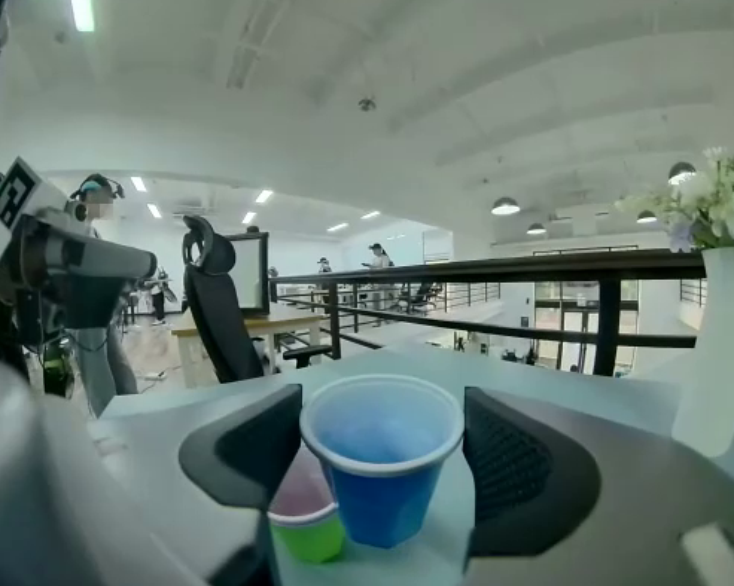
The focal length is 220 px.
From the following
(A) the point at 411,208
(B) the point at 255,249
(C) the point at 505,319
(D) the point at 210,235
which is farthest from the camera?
(C) the point at 505,319

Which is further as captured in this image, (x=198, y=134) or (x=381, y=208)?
(x=381, y=208)

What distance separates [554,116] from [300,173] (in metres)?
4.132

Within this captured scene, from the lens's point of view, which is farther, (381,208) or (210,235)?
(381,208)

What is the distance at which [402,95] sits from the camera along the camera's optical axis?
2563 mm

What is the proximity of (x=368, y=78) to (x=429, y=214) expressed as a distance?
3.185 metres

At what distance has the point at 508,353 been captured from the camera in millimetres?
6429

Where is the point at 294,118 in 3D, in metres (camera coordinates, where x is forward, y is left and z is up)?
(2.642, 1.066, 2.448)

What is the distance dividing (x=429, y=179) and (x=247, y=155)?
3.598 metres

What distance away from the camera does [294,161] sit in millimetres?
2936

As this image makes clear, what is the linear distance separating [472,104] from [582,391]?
12.901ft

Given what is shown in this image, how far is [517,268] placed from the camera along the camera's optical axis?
23.42 inches

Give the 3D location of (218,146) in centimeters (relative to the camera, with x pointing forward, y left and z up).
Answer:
(224.6, 188.1, 179.3)

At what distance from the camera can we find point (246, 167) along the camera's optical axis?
256.3cm

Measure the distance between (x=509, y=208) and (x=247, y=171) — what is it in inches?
162.60

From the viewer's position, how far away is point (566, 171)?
3.435m

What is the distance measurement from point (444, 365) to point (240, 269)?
3.760 ft

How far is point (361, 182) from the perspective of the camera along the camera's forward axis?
146.45 inches

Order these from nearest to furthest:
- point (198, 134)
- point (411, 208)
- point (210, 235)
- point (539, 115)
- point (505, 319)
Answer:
point (210, 235) < point (198, 134) < point (539, 115) < point (411, 208) < point (505, 319)

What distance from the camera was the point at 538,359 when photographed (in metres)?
5.932

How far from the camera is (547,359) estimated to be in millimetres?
5730

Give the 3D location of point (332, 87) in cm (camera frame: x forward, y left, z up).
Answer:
(234.6, 49.9, 271.7)

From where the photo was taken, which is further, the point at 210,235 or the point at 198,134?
the point at 198,134
